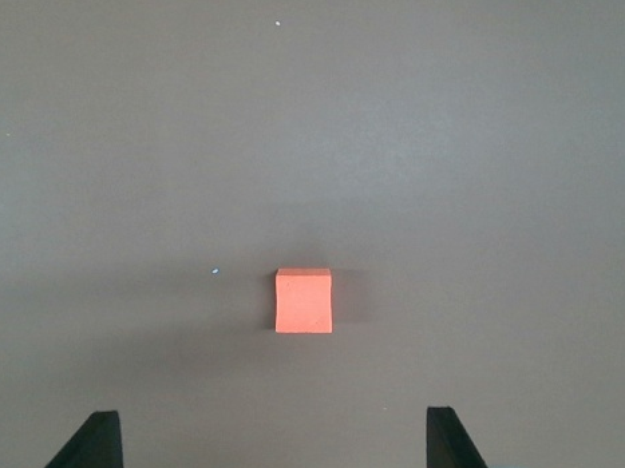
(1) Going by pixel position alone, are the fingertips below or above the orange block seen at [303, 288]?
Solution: The fingertips appear below the orange block seen at [303, 288] in the image.
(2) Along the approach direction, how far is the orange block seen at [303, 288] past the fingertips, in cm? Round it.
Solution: I'd say 39 cm.
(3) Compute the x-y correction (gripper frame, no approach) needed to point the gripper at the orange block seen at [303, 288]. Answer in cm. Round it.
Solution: You'd move 1 cm to the right and 5 cm down.
